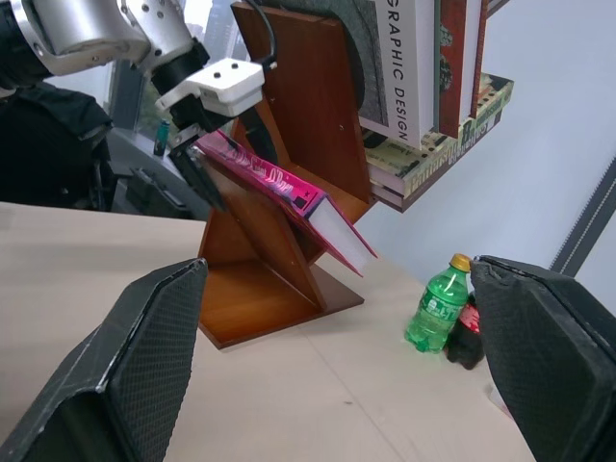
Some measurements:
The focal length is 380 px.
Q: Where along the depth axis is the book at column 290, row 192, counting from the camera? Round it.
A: It's roughly 34 cm from the lens.
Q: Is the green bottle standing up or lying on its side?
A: The green bottle is standing upright.
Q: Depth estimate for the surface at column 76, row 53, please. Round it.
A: Approximately 28 cm.
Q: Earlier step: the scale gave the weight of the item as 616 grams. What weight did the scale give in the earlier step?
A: 616 grams
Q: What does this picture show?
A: A robot arm is gripping a pink book at a brown wooden book rack on a pale table, with more books above it and two soda bottles to the right.
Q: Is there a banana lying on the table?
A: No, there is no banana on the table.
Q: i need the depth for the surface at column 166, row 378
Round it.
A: I'd say 7 cm.
